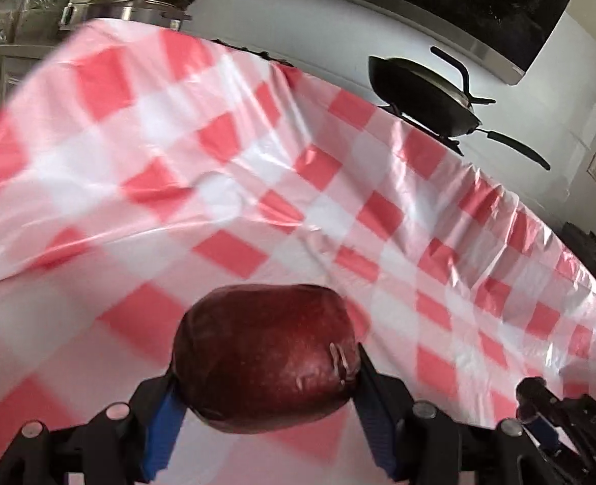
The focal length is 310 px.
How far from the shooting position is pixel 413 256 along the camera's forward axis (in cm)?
42.8

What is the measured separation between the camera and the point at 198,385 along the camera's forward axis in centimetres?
8.3

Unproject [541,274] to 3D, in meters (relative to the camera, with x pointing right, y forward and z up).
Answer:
(0.382, 0.378, -0.037)

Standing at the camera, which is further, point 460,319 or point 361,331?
point 460,319

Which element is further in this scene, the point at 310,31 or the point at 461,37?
the point at 310,31

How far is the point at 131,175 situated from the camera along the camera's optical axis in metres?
0.230

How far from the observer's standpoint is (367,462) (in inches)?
6.14

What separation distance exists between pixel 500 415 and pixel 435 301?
17.1cm

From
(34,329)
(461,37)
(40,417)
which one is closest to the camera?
(40,417)

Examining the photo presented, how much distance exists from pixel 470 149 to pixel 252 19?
2.749ft

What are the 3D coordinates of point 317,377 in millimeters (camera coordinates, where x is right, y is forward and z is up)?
(6, 86, -39)

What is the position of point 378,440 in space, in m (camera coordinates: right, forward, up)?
(0.025, 0.076, -0.057)

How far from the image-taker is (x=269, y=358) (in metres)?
0.083

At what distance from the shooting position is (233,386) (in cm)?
8.1

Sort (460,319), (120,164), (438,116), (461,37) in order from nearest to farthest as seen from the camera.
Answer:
(120,164) < (460,319) < (438,116) < (461,37)

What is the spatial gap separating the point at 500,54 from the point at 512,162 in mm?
357

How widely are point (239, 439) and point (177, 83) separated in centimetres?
28.7

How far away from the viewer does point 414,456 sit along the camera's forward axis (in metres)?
0.061

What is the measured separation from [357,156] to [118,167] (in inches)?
11.75

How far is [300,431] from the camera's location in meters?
0.160

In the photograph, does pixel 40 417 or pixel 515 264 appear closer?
pixel 40 417

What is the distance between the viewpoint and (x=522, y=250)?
1.250 feet

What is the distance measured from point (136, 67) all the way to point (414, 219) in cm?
37.7
